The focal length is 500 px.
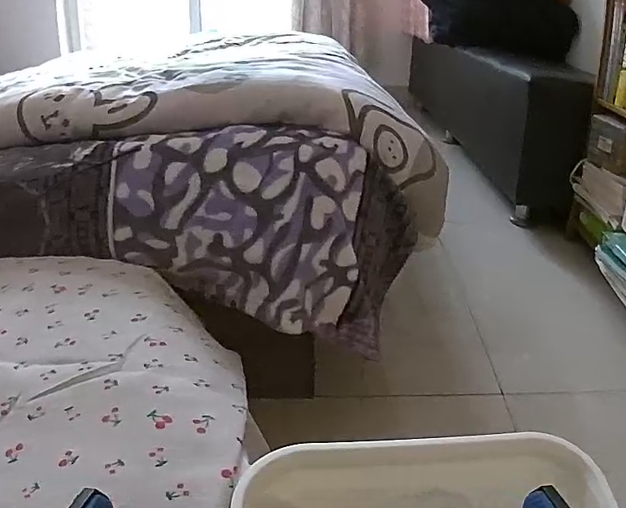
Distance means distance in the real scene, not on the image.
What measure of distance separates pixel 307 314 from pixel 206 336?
11.5cm

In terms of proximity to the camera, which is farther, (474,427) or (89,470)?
(474,427)

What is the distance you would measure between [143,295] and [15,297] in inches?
5.15

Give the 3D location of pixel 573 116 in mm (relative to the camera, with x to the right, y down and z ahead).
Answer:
(565, -330, 982)

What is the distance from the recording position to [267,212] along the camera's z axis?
48.4 centimetres

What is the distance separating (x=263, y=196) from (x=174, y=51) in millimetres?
908

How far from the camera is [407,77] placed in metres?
2.355

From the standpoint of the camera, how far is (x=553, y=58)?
1486 millimetres

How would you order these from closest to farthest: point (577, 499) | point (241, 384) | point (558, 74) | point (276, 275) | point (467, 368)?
1. point (577, 499)
2. point (241, 384)
3. point (276, 275)
4. point (467, 368)
5. point (558, 74)

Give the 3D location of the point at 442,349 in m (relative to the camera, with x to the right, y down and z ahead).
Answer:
(0.202, 0.145, 0.754)

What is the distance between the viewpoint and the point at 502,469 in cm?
28.0

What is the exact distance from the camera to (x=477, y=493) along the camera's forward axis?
0.942 feet

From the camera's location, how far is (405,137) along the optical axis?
59.0 cm

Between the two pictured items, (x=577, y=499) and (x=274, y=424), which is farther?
(x=274, y=424)

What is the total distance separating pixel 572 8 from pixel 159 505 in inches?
72.52

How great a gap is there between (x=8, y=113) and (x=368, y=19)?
1.991 metres

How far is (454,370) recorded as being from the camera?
27.98 inches

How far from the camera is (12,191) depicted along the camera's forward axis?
0.504 metres

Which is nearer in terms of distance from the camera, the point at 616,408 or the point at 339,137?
the point at 339,137

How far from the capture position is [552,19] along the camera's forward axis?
1.410 meters

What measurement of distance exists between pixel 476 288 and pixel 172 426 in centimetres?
74.3

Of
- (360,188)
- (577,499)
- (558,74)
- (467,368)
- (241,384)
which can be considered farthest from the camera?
(558,74)

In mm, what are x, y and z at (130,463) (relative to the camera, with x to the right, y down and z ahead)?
(-108, 118, 260)
